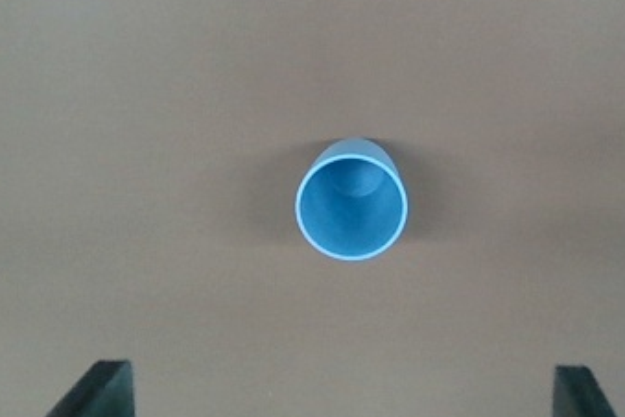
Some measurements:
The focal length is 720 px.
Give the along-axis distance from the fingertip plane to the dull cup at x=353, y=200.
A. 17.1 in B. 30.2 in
A. 17.1 in
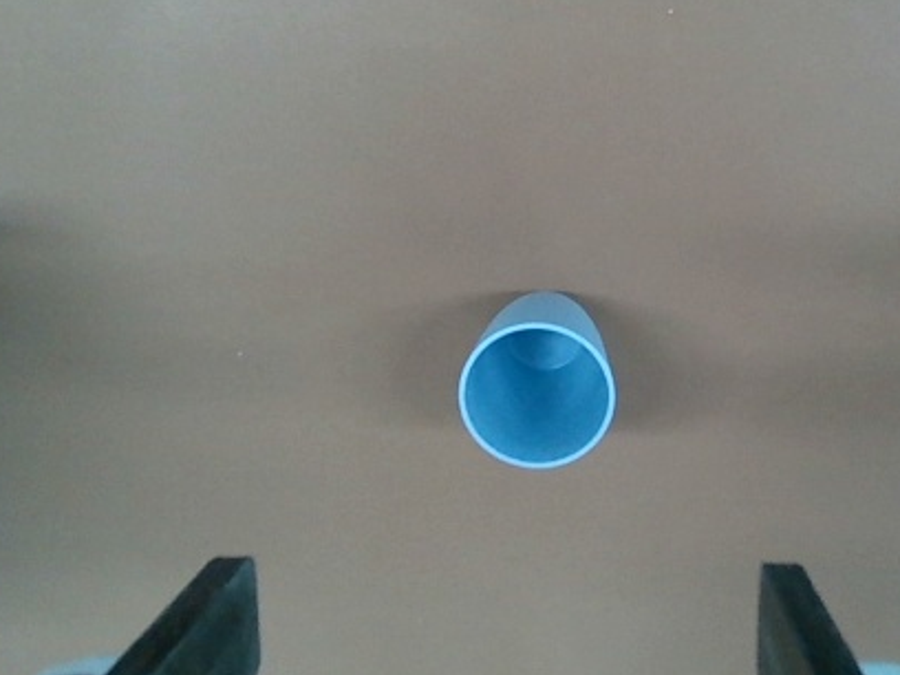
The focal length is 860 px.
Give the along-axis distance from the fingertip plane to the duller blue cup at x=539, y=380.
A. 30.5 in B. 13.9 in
B. 13.9 in
